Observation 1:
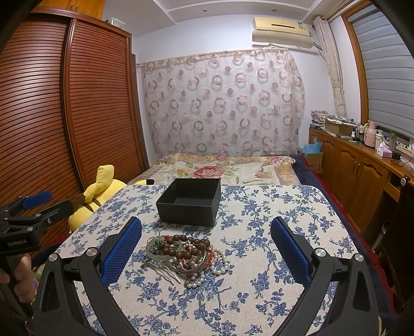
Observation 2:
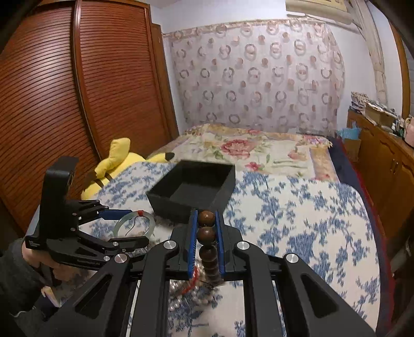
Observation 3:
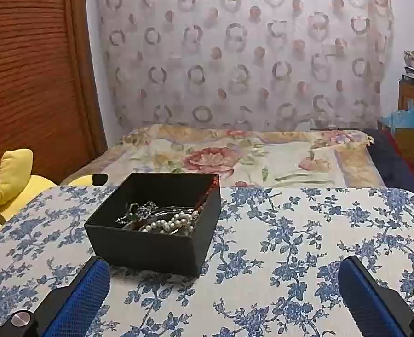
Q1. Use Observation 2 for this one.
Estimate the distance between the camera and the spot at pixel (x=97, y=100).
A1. Around 723 millimetres.

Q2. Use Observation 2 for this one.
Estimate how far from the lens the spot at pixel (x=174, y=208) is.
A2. Around 255 millimetres.

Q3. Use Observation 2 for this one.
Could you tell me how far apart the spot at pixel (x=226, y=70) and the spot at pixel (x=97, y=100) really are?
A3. Around 1621 millimetres.

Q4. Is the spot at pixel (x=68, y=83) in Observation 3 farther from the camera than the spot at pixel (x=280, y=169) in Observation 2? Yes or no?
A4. Yes.

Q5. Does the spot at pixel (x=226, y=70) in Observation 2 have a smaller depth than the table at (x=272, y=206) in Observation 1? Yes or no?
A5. No.

